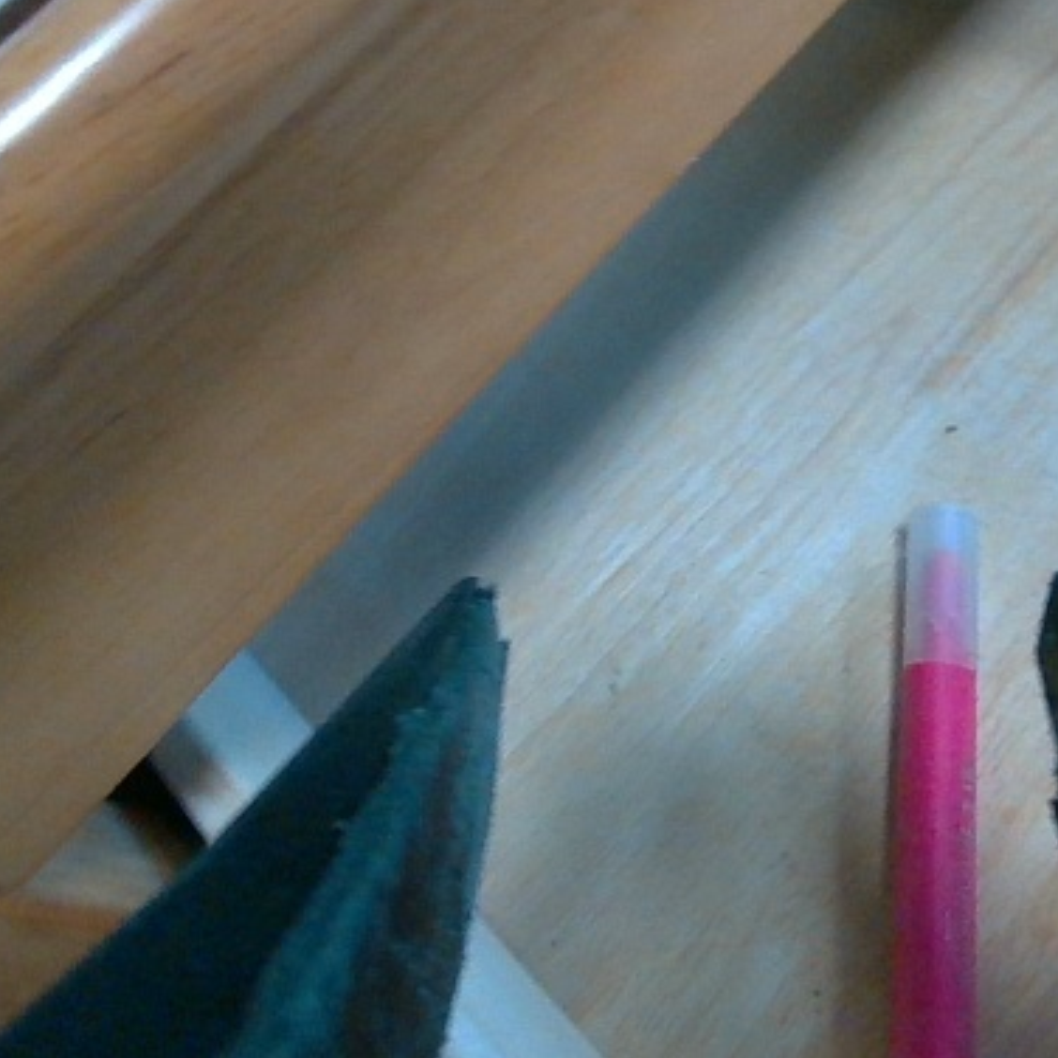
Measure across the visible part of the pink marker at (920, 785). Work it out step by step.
True size: about 1.7 cm
Edges: (890, 785), (974, 785)
Apparent size = 974 - 890 = 84 px
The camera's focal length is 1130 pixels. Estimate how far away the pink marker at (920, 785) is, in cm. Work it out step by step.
Distance = focal length * true size / apparent size = 1130 * 1.7 / 84 = 22.9 cm
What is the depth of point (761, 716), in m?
0.263
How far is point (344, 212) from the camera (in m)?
0.134
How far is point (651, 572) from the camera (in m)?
0.285
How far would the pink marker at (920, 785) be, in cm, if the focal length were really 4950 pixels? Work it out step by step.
Distance = focal length * true size / apparent size = 4950 * 1.7 / 84 = 100.2 cm
